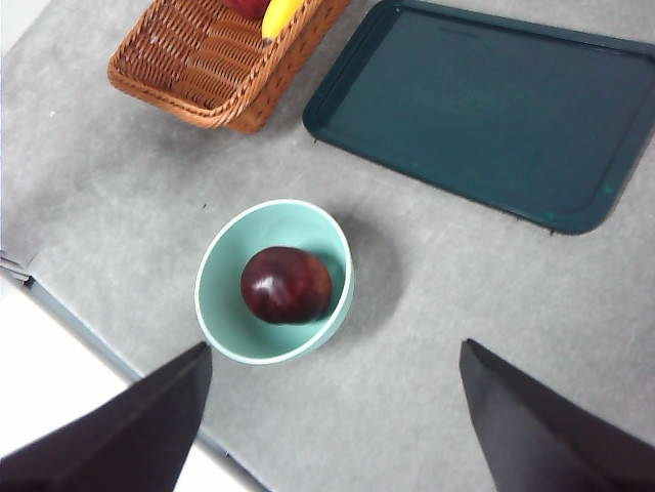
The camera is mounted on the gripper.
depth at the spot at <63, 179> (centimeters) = 52.4
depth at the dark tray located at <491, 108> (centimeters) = 36.9
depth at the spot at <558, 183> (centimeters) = 32.8
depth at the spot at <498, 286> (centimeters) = 32.0
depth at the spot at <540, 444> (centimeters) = 8.3
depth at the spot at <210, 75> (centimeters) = 49.4
